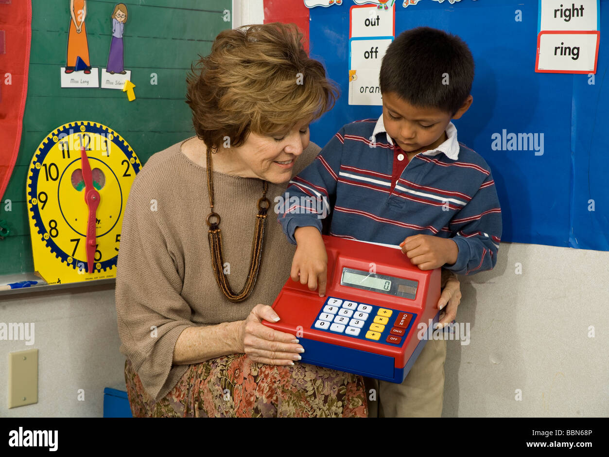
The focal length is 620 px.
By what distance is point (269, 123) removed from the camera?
1.19m

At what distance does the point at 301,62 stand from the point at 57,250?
712mm

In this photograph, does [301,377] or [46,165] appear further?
[46,165]

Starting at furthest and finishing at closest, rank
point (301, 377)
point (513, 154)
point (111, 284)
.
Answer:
1. point (111, 284)
2. point (513, 154)
3. point (301, 377)

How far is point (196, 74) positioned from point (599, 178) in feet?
3.42

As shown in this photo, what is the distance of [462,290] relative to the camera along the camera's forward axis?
4.66 ft

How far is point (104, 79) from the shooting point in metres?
1.49

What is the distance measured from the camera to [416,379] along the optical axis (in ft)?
4.11

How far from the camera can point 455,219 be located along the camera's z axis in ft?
4.03

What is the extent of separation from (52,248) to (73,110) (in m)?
0.33

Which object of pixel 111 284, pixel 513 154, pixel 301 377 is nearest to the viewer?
pixel 301 377

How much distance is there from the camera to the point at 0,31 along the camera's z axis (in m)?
1.31

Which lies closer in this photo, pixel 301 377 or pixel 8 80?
pixel 301 377

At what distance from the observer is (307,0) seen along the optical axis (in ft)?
5.21

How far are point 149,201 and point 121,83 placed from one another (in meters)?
0.41

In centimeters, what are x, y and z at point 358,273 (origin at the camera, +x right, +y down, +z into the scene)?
(10, 8, 112)

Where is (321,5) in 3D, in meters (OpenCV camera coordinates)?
(0.04, -0.56, 1.56)

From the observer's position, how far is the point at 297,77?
122 centimetres

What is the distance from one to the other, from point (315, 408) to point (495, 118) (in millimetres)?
705

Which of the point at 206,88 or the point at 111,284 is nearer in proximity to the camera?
the point at 206,88

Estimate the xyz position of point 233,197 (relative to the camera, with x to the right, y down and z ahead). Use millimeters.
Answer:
(-151, -66, 1330)

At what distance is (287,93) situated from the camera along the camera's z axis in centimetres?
120
